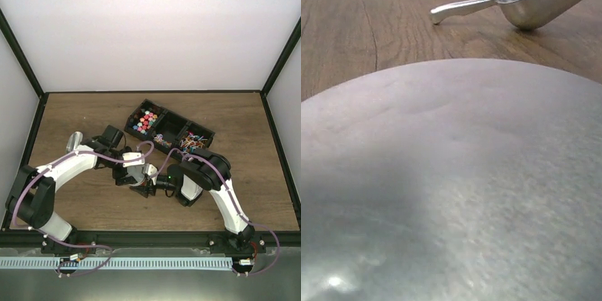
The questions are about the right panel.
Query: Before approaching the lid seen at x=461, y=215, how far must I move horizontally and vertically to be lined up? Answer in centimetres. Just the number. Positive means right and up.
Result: [0.0, 4.0]
